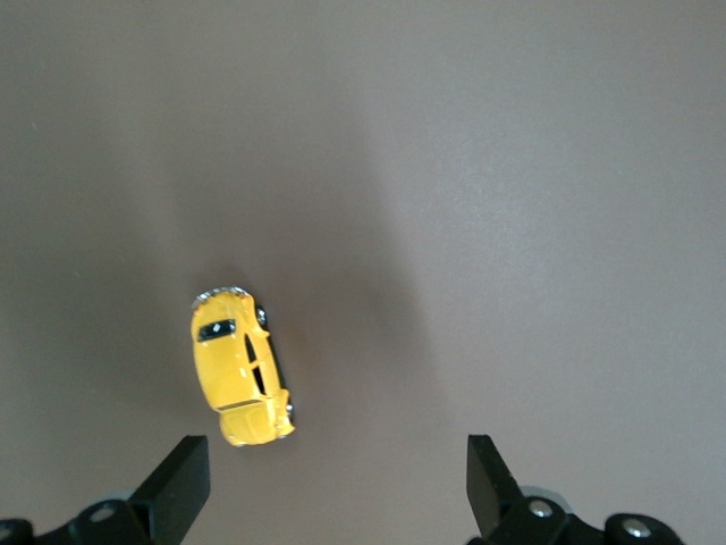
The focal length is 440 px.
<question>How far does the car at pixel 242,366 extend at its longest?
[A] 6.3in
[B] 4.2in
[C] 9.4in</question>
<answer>B</answer>
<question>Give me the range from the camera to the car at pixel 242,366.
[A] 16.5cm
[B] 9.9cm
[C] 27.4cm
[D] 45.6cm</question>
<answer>C</answer>
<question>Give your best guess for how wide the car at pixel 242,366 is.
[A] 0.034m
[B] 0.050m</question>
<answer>B</answer>
